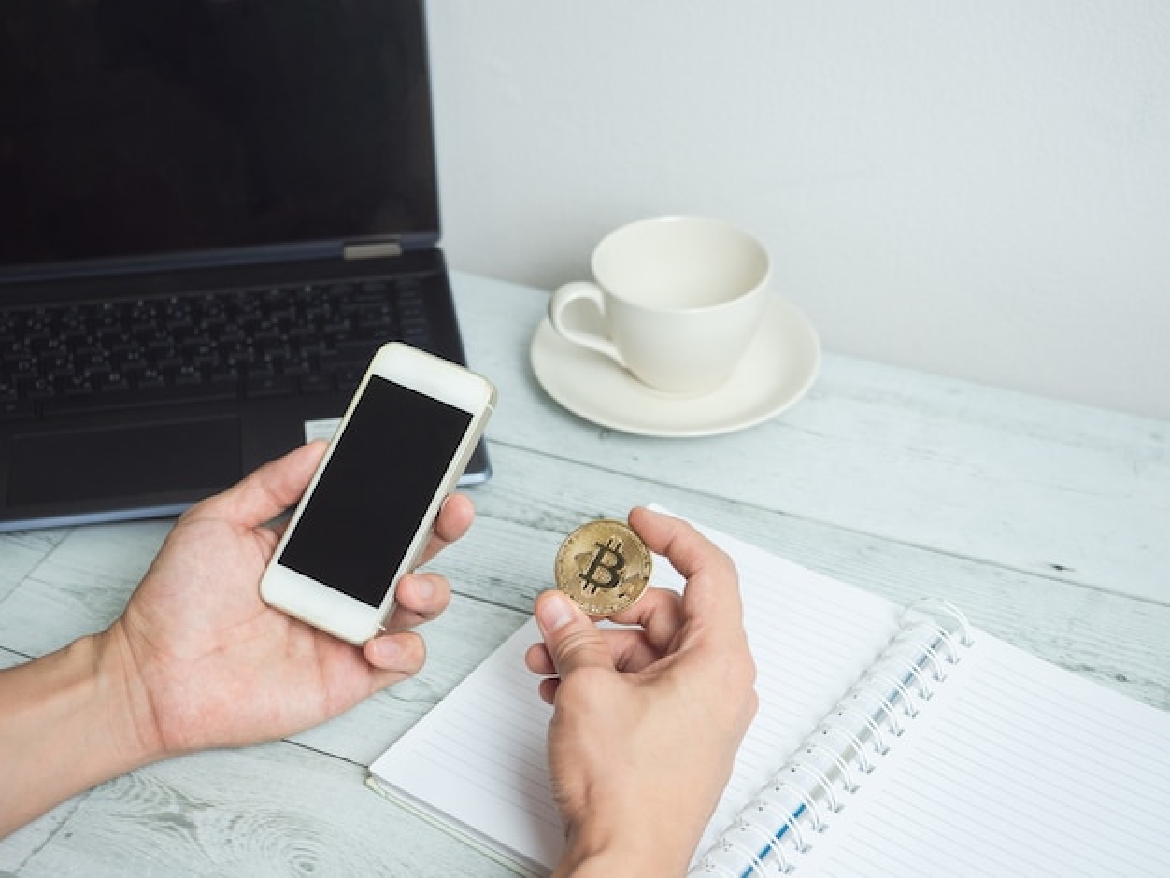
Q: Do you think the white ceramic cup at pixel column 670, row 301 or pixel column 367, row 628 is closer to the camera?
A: Going with pixel column 367, row 628.
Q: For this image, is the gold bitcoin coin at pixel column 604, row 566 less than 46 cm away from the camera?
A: no
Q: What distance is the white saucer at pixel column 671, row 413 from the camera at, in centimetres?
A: About 85.1 cm.
